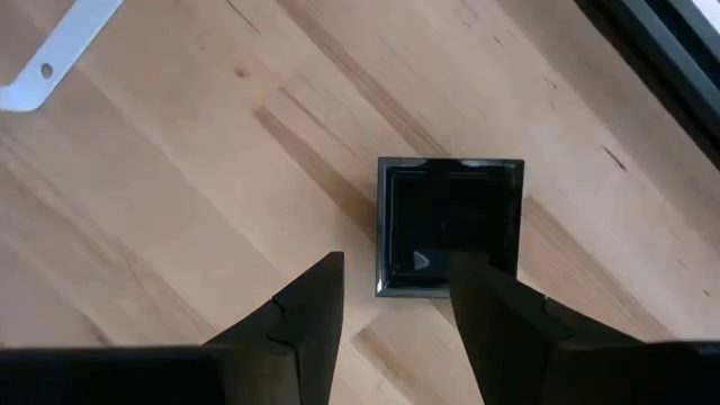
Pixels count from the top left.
Looking at this frame, how far are the fingertips from the small square black plate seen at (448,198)? Reply in plain English.
Around 6.1 cm, I'd say.
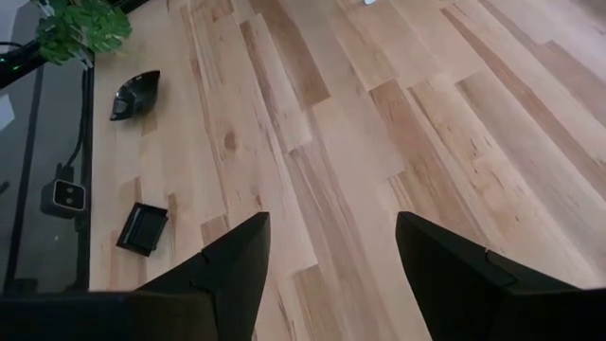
Looking at this frame, how far are the fingertips from the small square black plate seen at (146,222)? Reply in plain English.
Around 37.7 cm, I'd say.
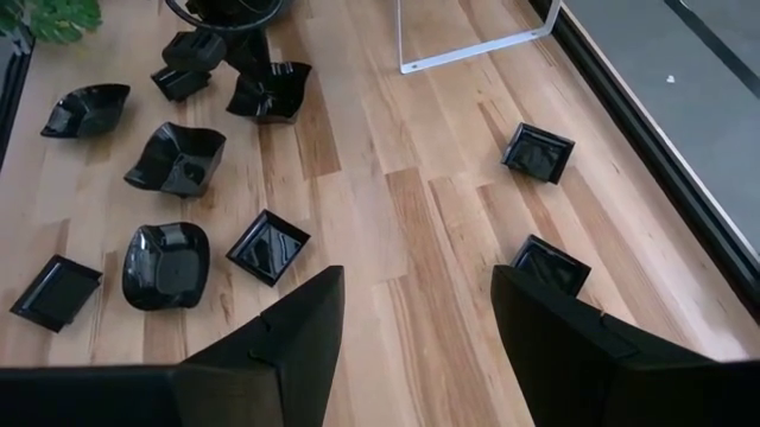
Looking at this frame, how far are the fingertips from the square black plate seen at (270,243)? Reply in plain English.
Around 30.5 cm, I'd say.
